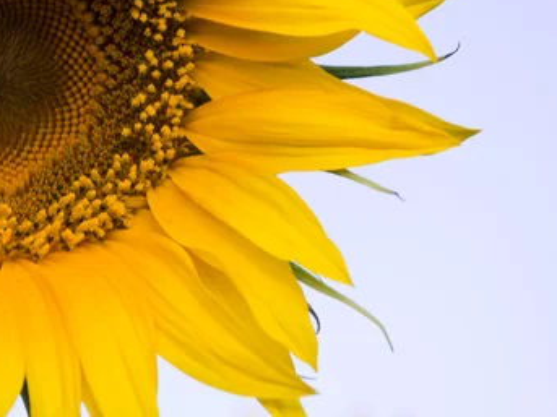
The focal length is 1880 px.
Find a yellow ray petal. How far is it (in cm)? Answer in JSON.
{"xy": [314, 128], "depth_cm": 49.0}
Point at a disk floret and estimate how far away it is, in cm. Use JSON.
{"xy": [21, 83], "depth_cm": 53.5}
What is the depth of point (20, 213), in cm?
51.4
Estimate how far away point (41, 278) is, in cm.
48.9
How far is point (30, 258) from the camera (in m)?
0.501
